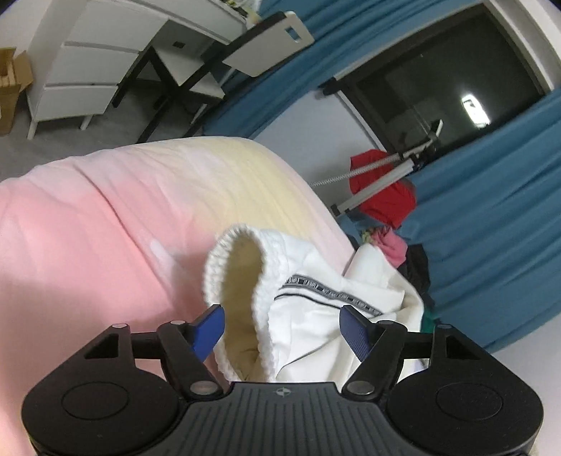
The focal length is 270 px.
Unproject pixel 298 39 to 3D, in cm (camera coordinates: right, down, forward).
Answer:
(7.9, -91.6, 106.5)

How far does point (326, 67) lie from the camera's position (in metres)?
1.461

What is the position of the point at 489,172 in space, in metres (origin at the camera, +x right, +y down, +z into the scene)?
(1.338, -0.384, 1.323)

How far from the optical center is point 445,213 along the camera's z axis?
5.137ft

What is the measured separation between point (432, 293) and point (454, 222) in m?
0.580

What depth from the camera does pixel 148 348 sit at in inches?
3.26

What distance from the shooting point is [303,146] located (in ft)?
5.802

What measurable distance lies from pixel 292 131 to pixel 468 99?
4.308ft

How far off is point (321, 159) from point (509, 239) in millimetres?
1530

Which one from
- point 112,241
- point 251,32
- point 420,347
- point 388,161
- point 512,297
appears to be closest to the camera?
point 420,347

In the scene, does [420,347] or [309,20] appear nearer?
[420,347]

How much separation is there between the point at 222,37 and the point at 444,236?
182.0 centimetres

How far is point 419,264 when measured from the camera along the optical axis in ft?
5.133

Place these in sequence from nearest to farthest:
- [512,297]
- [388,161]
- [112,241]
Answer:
[112,241] → [388,161] → [512,297]

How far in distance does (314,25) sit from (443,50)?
37.02 inches

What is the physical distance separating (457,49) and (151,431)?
2.264 meters

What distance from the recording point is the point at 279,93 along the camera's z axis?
1.620 meters

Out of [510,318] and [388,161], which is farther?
[510,318]

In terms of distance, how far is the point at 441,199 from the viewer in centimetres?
151.3

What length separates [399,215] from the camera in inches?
52.69

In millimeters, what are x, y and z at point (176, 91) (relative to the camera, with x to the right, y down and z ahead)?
(-465, -615, 1030)

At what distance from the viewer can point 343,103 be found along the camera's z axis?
5.277ft
